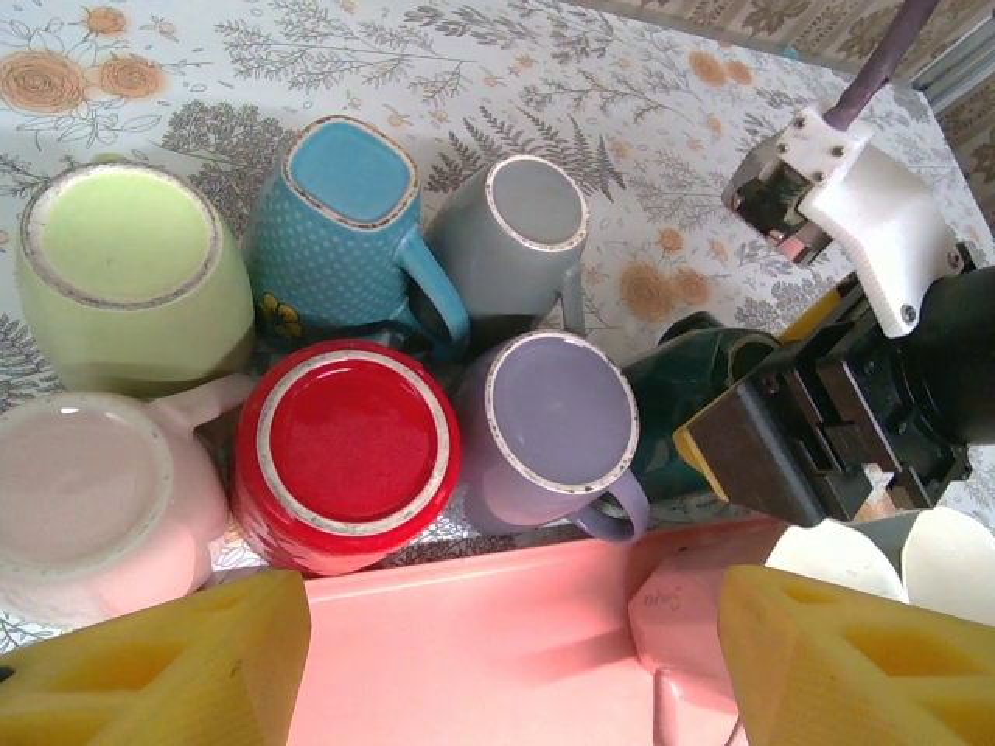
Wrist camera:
Suppose something hits the green mug at (132, 280) on the side opposite the red mug at (347, 442). Does the green mug at (132, 280) move right or left in the image? Answer in JSON.
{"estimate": "right"}

To stop the grey mug at (506, 237) from being pushed sideways into the red mug at (347, 442), which side of the grey mug at (506, 237) should a stopper go on, right or left, as the camera sees it? Answer in JSON.
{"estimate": "left"}

In which direction, rightward or leftward from the camera, would a sideways sweep of the grey mug at (506, 237) bring it into contact with the green mug at (132, 280)? Answer in JSON.
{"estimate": "leftward"}

